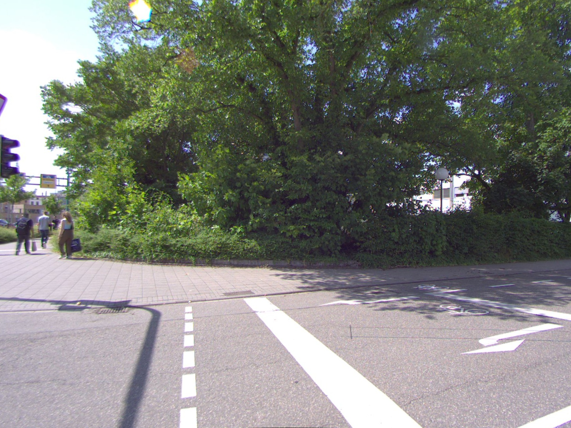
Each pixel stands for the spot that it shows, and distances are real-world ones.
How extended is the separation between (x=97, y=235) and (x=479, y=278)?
13.6 m

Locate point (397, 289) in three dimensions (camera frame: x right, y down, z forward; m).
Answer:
(2.86, 1.85, 8.88)

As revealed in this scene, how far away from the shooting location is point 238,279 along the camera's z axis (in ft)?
32.6

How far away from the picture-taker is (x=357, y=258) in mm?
12382

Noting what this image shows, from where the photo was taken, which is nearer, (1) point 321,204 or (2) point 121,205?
(1) point 321,204

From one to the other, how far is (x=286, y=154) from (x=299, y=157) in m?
0.69

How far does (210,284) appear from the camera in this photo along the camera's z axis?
924 centimetres

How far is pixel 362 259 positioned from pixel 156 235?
24.3 feet

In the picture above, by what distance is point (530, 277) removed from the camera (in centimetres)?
1125

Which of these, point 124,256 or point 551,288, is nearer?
point 551,288

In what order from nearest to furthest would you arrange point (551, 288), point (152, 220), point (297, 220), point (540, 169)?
point (551, 288) → point (152, 220) → point (297, 220) → point (540, 169)

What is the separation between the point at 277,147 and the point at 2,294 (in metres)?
10.1

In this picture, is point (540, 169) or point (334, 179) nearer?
point (334, 179)

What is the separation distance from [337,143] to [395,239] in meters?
3.99

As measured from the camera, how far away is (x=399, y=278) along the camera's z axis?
1046 cm

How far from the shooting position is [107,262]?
1262 centimetres

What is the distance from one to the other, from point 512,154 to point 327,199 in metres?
12.9

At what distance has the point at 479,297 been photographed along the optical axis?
25.2ft

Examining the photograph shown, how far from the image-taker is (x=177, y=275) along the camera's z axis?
1041cm

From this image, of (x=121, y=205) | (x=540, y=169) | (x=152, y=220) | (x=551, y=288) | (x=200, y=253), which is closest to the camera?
(x=551, y=288)

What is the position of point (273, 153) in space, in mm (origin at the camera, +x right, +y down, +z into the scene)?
(-483, -2337, 14058)

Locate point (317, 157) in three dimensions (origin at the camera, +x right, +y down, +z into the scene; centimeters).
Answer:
(119, -204, 1312)

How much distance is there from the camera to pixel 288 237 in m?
12.5
